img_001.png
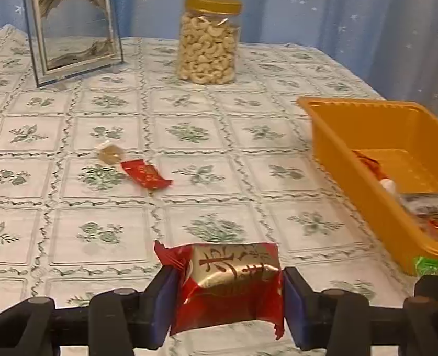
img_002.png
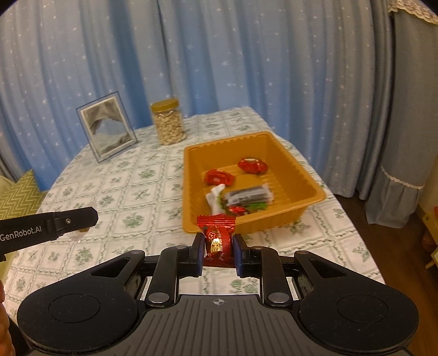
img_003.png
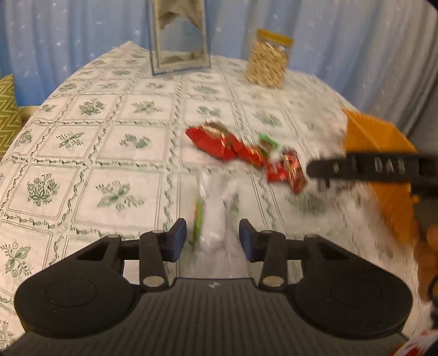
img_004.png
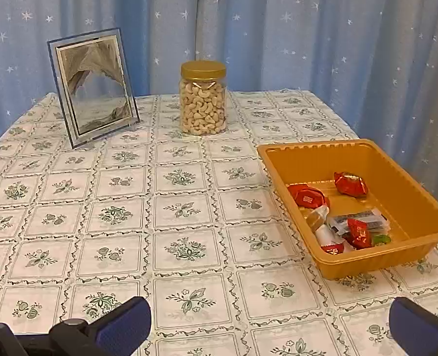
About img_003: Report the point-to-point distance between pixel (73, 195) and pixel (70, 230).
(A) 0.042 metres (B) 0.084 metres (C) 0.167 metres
(A)
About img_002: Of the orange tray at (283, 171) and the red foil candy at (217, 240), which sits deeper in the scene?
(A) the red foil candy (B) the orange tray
(B)
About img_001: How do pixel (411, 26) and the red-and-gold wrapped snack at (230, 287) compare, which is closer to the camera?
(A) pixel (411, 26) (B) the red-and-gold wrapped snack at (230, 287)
(B)
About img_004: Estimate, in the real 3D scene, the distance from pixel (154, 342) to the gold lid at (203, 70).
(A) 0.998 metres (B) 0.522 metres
(B)
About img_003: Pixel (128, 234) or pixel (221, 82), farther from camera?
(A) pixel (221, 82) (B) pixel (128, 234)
(A)
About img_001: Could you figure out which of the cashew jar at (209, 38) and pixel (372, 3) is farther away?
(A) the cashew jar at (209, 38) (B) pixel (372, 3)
(B)
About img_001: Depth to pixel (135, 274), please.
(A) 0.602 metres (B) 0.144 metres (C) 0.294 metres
(C)
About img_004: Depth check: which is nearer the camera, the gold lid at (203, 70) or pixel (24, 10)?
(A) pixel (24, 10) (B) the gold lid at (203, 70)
(B)
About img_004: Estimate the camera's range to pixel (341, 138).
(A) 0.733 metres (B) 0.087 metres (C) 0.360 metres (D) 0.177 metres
(A)
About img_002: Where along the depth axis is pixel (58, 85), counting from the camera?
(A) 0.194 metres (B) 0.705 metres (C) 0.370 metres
(B)
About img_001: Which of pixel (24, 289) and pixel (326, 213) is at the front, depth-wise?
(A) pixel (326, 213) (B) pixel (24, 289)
(B)
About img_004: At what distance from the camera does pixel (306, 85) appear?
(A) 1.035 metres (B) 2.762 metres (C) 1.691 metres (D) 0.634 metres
(A)
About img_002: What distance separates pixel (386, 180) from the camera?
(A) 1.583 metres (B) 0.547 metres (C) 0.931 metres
(C)
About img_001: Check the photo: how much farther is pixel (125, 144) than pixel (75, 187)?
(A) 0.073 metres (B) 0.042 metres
(A)
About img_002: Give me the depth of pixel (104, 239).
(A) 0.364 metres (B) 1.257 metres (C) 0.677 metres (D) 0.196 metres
(A)
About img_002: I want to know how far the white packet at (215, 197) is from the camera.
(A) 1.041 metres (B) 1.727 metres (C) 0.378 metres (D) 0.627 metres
(C)
